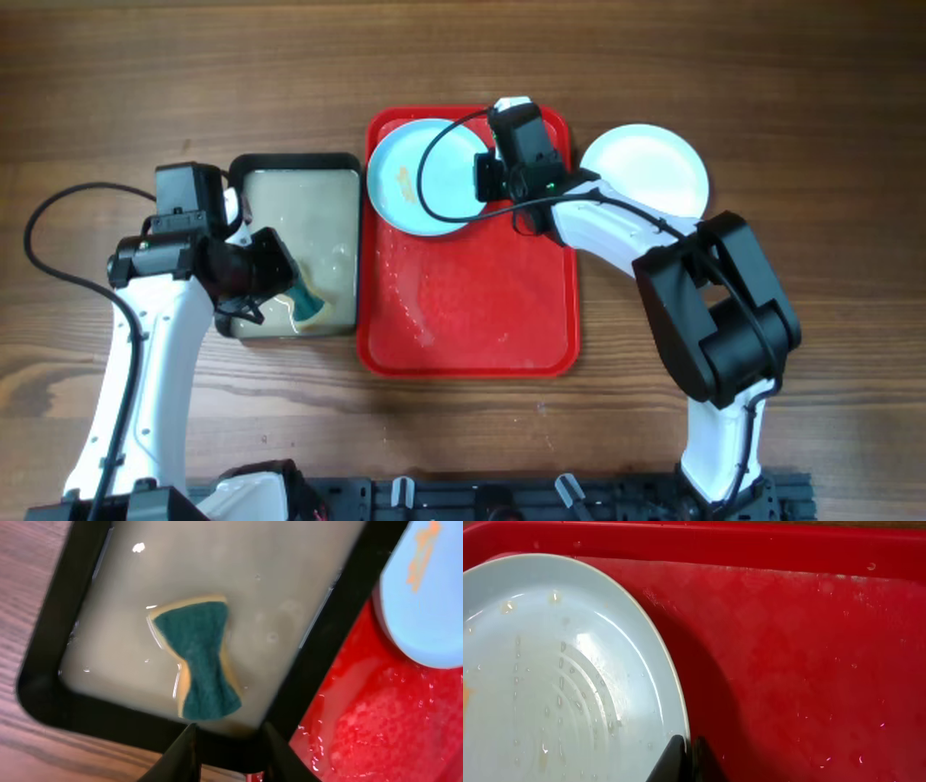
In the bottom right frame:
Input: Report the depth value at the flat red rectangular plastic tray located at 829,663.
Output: I'd estimate 11.9 centimetres.
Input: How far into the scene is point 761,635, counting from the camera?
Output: The camera is 12.7 centimetres from point 761,635.
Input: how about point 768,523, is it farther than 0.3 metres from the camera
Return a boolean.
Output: False
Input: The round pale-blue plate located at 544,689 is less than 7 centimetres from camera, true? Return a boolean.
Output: False
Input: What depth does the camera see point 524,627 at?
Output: Around 14.3 centimetres.
